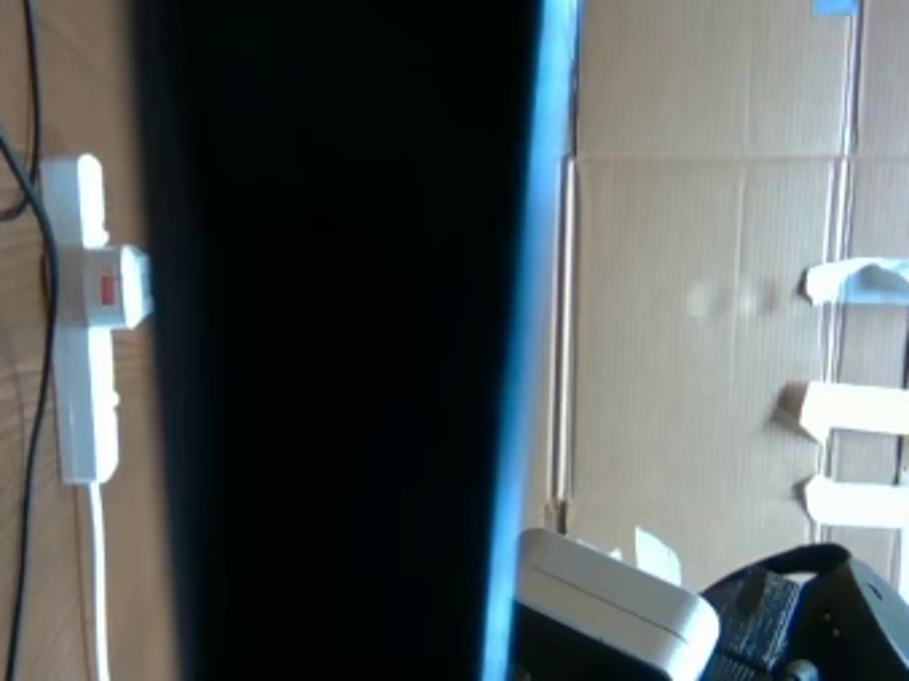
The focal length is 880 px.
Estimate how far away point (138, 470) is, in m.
0.781
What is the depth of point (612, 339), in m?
0.974
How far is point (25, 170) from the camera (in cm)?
47.9
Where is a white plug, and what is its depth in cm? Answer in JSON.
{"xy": [103, 272], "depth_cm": 51.8}
